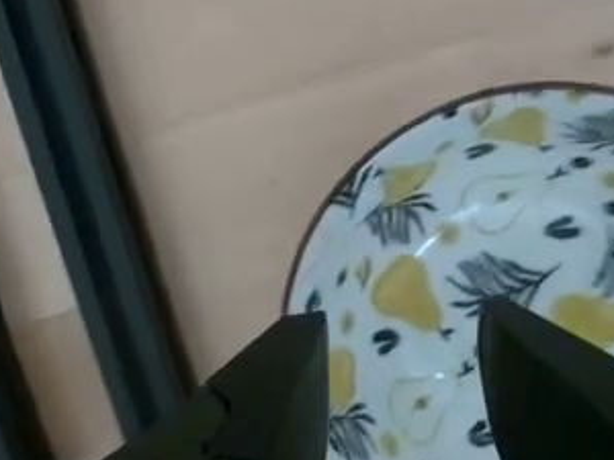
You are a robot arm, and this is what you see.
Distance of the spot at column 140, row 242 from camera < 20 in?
Yes
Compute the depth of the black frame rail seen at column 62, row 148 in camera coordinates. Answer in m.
Looking through the camera, the black frame rail seen at column 62, row 148 is about 0.185 m away.
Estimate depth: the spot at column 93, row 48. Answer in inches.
Relative to the camera, the spot at column 93, row 48 sits at a depth of 7.8 in.
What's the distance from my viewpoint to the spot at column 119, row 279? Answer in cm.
From where the picture was taken, the spot at column 119, row 279 is about 18.9 cm away.
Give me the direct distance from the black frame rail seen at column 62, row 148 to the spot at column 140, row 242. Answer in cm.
The vector from the black frame rail seen at column 62, row 148 to the spot at column 140, row 242 has a length of 3.6 cm.
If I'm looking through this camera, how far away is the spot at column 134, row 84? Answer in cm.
The camera sees the spot at column 134, row 84 at a depth of 20.0 cm.
